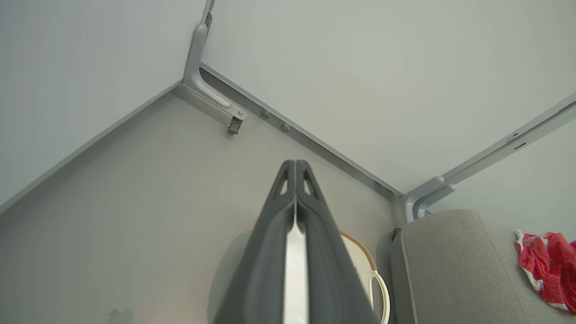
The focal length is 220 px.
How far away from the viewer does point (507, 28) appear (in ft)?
1.651

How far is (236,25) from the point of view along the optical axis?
2.125ft

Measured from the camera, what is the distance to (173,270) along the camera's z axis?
0.440 meters

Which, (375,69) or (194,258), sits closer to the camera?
(194,258)

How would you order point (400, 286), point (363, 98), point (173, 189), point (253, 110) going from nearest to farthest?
point (173, 189) → point (400, 286) → point (363, 98) → point (253, 110)

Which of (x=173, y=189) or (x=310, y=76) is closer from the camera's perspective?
(x=173, y=189)

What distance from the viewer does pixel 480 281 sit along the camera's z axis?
46.0 centimetres

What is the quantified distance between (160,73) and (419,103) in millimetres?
732

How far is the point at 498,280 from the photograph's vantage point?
443 millimetres

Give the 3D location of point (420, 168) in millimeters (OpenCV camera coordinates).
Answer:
(499, -13, 830)

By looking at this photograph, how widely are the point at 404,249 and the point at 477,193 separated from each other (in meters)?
0.456

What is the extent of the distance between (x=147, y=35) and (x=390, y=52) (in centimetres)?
59.0

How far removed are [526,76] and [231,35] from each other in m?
0.846

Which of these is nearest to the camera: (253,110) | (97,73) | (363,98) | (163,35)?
(97,73)

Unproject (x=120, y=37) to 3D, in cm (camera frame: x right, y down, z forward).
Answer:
(-27.2, -21.6, 33.9)

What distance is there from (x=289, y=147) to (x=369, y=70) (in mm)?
378

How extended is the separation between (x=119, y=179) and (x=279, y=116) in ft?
1.747

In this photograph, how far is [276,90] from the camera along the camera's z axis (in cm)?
75.6

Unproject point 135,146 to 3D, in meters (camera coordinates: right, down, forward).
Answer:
(-0.390, -0.065, 0.549)

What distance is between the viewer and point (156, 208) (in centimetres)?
49.2

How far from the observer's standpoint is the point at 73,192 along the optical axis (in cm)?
42.4

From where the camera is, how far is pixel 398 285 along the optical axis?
2.079 ft

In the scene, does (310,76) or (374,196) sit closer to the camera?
(310,76)
